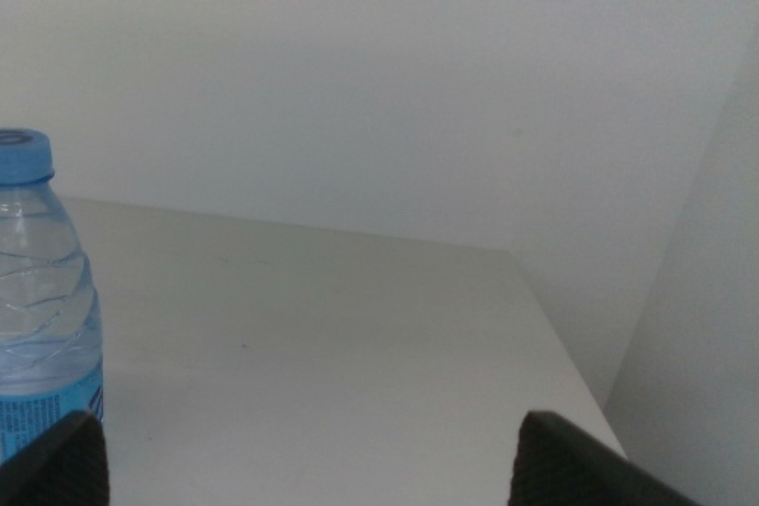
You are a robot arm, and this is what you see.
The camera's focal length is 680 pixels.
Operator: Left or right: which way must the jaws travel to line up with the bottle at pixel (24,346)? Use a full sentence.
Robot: To bring the tool in line with the bottle at pixel (24,346), nudge it left.
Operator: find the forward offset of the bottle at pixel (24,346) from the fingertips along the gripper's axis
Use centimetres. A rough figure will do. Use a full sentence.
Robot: The remaining forward travel before the fingers are even with the bottle at pixel (24,346) is 16cm.
